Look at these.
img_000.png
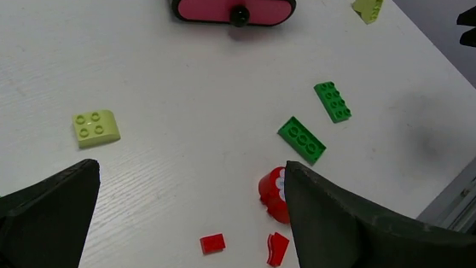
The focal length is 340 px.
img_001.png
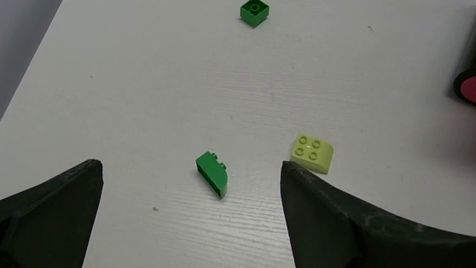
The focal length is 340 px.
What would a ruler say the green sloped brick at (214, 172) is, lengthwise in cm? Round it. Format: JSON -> {"estimate_cm": 5}
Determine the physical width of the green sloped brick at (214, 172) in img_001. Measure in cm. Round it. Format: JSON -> {"estimate_cm": 3}
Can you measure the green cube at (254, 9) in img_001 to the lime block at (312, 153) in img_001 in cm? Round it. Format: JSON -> {"estimate_cm": 24}
